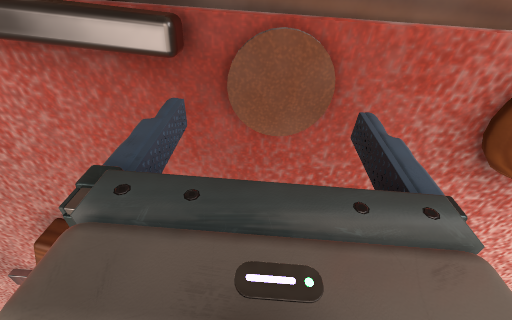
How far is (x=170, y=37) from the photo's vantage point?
0.479 ft

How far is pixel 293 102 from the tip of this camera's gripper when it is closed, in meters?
0.03

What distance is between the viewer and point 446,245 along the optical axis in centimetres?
6.4

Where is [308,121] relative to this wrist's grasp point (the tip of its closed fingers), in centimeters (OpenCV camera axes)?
(3.2, -0.3, 3.2)

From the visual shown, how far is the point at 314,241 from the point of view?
0.205ft

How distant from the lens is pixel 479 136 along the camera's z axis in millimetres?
201

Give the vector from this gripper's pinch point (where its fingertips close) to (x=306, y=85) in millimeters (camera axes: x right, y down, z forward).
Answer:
(27, -27, 15)

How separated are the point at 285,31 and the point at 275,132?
7.5cm

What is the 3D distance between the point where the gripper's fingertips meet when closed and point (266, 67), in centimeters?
3.8

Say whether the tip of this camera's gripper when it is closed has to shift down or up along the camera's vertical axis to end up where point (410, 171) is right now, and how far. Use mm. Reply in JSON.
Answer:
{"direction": "down", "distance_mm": 32}

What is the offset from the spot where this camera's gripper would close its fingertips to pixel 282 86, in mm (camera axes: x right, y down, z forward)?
(10, -26, 16)

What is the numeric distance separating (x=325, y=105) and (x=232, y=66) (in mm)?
74

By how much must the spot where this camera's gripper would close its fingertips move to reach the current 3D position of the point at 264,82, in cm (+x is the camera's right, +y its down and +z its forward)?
(-0.3, -2.9, 1.5)

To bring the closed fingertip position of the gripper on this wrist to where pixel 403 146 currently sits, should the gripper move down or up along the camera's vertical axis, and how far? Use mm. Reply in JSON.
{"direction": "down", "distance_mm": 20}

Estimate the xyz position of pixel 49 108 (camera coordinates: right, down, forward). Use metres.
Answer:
(-0.173, -0.043, 0.205)

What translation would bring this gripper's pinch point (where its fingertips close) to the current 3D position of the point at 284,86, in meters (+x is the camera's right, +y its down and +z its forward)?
(0.011, -0.026, 0.016)

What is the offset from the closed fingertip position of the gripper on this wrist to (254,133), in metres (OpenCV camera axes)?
(-0.011, 0.004, 0.049)

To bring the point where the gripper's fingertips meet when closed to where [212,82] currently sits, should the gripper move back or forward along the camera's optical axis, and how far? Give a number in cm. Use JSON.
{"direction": "forward", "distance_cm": 2.3}

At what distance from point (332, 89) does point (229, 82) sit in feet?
0.25

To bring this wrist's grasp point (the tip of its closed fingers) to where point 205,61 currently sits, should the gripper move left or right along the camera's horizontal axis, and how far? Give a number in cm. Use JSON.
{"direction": "left", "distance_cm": 4.6}
